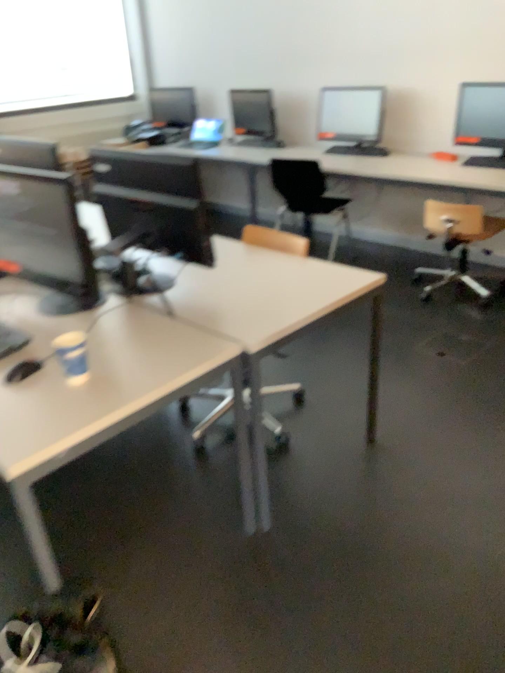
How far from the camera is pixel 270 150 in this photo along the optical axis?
4.70m

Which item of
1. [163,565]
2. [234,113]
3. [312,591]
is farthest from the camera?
[234,113]

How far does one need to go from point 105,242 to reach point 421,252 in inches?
125

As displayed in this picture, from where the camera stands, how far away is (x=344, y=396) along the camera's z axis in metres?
2.69

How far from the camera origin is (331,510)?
202 centimetres

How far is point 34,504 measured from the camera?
1.57 meters

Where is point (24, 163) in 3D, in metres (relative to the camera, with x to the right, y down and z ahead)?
(-0.77, -0.56, 1.92)

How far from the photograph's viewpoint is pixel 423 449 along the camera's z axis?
7.54 feet

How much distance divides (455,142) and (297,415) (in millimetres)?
2419

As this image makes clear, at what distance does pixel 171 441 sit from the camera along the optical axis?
2.43m

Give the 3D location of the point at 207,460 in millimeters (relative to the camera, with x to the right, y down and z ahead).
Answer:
(-178, 535, 2318)

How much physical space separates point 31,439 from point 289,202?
3369mm

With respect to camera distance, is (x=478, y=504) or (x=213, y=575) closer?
(x=213, y=575)

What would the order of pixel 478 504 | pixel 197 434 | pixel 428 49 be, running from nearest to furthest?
1. pixel 478 504
2. pixel 197 434
3. pixel 428 49

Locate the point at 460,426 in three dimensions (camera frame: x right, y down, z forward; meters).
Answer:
(0.89, 0.41, 2.42)

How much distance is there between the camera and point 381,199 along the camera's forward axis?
15.1ft

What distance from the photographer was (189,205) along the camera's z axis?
1.93 metres

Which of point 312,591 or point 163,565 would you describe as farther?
point 163,565

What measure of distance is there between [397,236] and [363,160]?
780 mm

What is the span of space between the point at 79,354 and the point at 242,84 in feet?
13.4

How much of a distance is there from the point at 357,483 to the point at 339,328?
4.46 ft

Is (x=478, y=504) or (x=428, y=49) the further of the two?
(x=428, y=49)

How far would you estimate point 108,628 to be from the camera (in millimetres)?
1635
